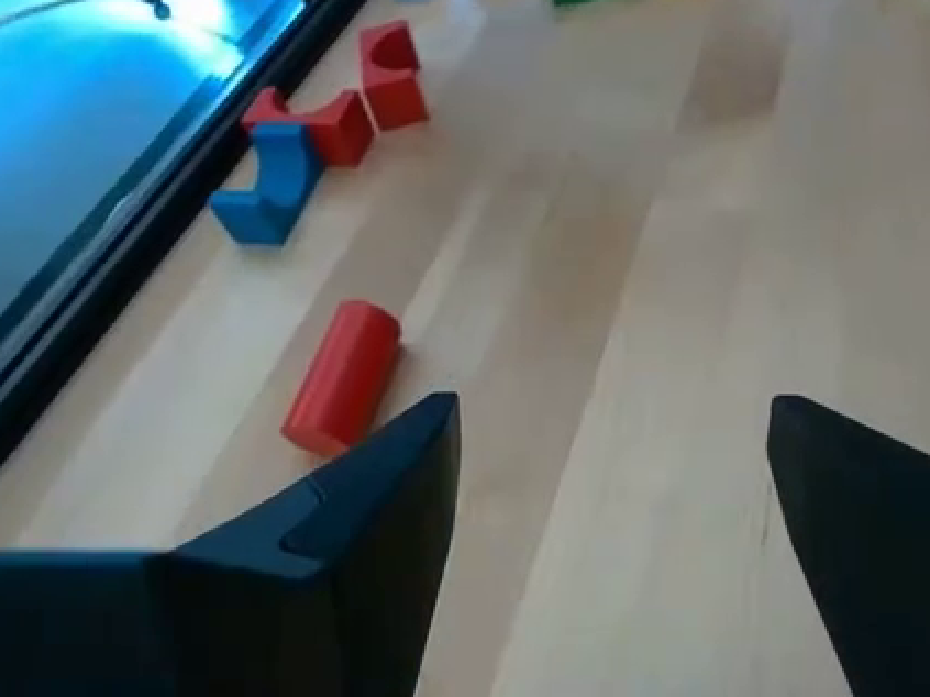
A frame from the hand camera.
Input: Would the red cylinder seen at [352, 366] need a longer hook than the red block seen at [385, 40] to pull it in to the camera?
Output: no
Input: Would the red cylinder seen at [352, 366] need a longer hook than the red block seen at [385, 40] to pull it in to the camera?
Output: no
